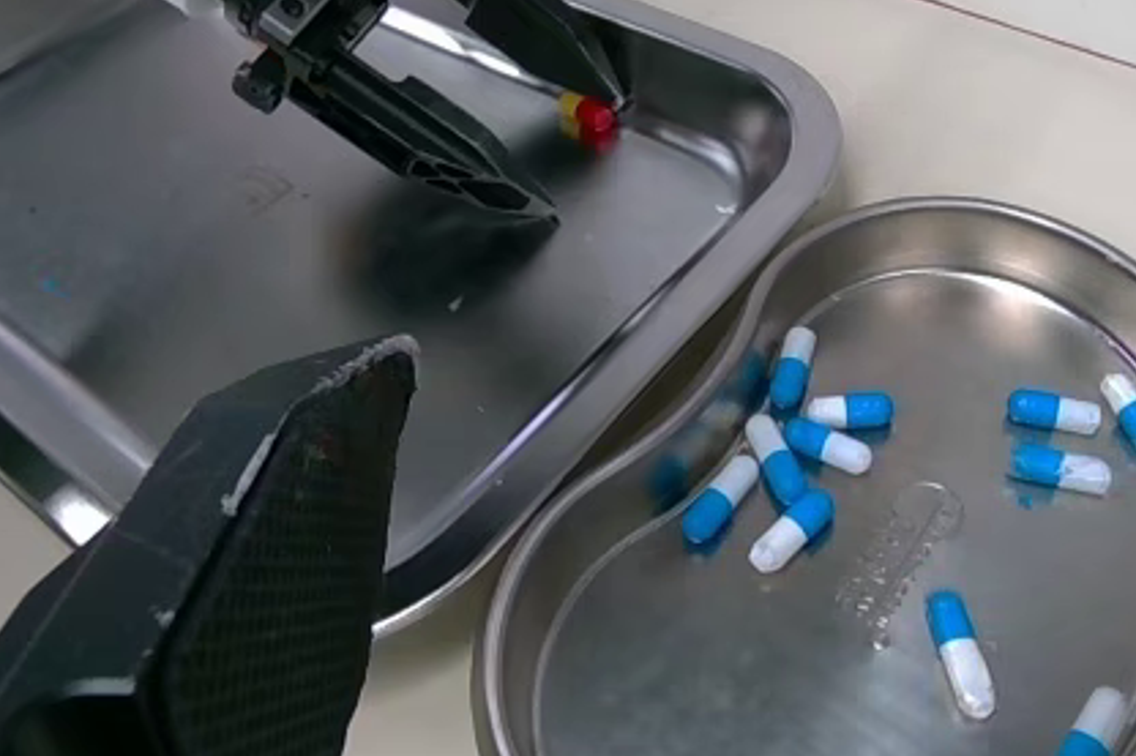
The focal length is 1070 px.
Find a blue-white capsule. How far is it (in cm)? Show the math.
Pixel: (1030, 408)
Opposite edges: (1008, 403), (1099, 419)
Span in pixels = √((1099 - 1008)² + (419 - 403)²) = 92 px
Physical span ≈ 1.9 cm
Depth = focal length · physical span / span in pixels = 1070 · 1.9 / 92 = 22.1 cm
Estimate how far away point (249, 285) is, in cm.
28.7
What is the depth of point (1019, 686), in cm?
19.7
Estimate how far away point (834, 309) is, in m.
0.259
